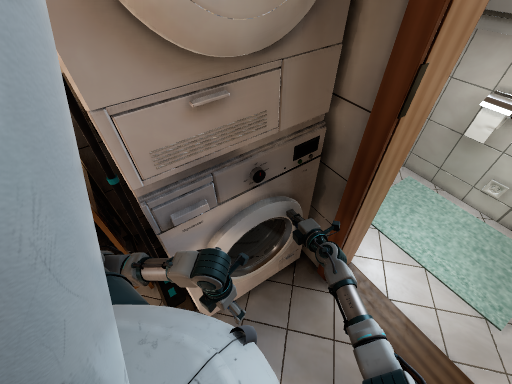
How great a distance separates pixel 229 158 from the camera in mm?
629

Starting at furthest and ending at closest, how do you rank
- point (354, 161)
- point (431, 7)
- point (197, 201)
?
point (354, 161)
point (197, 201)
point (431, 7)

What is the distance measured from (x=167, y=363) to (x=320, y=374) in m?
1.08

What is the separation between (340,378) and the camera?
0.98 meters

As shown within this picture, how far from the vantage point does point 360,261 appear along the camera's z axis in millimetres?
1301

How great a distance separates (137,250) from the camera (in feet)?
4.24

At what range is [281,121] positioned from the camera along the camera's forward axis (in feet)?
2.08

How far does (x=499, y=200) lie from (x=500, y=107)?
563 millimetres

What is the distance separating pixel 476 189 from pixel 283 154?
1.45 m

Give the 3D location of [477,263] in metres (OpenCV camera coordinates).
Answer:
(1.136, 0.367, 1.270)

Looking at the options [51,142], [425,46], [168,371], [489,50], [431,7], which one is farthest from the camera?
[489,50]

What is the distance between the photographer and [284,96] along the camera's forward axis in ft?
1.94

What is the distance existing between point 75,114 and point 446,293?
1.61 metres

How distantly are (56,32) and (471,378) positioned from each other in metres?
1.56

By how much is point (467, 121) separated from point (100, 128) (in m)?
1.74

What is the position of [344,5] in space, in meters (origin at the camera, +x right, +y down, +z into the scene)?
(0.189, -0.398, 0.528)

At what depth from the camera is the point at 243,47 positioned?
42.5cm

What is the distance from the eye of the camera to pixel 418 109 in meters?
0.61

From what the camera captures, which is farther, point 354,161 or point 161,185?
point 354,161

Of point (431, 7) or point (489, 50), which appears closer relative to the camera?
point (431, 7)

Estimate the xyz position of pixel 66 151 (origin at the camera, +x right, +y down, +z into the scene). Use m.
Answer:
(-0.023, -0.005, 0.030)

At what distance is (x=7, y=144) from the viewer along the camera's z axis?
0.070 feet

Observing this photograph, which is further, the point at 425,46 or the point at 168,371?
the point at 425,46
